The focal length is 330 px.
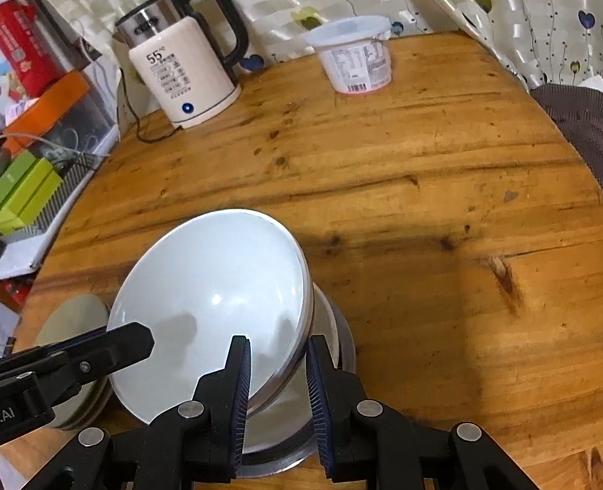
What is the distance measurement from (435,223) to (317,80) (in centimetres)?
34.1

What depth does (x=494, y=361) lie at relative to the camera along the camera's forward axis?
167 millimetres

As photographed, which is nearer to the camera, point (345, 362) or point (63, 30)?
point (345, 362)

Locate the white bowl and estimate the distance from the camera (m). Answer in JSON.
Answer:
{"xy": [210, 304], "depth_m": 0.177}

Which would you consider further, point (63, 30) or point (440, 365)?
point (63, 30)

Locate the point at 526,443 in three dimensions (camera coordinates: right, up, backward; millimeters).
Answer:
(133, -110, -129)

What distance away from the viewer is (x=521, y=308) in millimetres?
180

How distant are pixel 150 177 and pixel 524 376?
1.661 feet

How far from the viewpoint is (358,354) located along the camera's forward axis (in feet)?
0.661

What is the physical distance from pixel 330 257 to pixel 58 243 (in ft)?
1.605

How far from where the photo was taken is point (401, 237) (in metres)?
0.247

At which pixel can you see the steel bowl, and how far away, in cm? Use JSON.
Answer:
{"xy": [349, 347], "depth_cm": 16.6}

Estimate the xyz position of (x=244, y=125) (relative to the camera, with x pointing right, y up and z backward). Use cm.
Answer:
(-8.0, 17.6, -45.2)

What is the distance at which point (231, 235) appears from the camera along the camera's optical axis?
169 mm

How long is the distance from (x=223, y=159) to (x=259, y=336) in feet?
1.008

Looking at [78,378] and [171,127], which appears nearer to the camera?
[78,378]

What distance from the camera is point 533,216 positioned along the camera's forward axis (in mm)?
214

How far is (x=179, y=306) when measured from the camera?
0.175 meters

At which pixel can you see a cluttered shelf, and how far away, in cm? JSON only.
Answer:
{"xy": [23, 176], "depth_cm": 51.3}

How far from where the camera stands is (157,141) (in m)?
0.540
